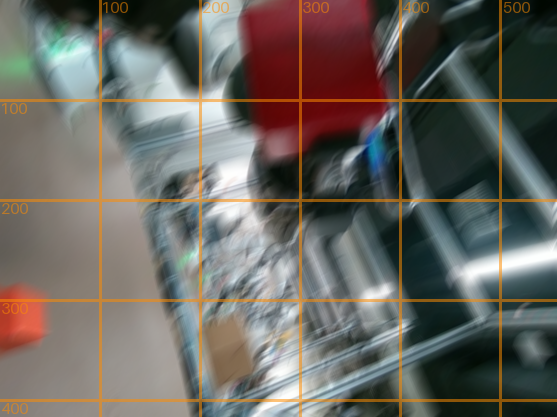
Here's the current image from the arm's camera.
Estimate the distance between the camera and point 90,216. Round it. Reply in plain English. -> Looking through the camera, point 90,216 is about 0.73 m away.
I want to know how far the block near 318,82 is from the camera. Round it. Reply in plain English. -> As far as I can tell, the block near 318,82 is 0.16 m from the camera.
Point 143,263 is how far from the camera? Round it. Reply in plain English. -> The z-distance from the camera to point 143,263 is 1.08 m.
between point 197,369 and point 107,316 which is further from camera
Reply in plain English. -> Out of point 197,369 and point 107,316, the one further from the camera is point 197,369.
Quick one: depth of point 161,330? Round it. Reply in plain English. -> In camera coordinates, point 161,330 has a depth of 1.03 m.
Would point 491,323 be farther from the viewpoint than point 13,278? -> Yes.
